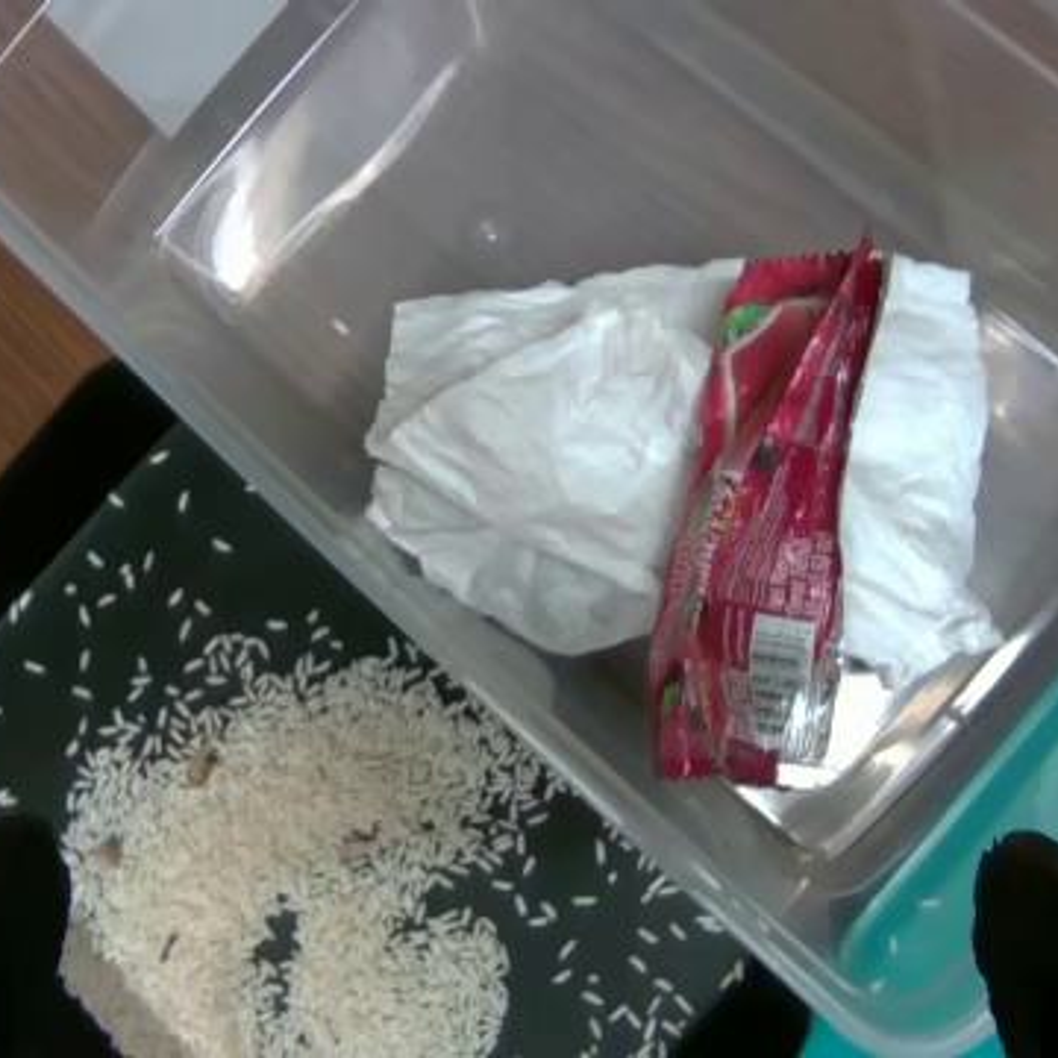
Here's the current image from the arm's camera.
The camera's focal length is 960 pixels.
true length of the red wrapper: 12.5 cm
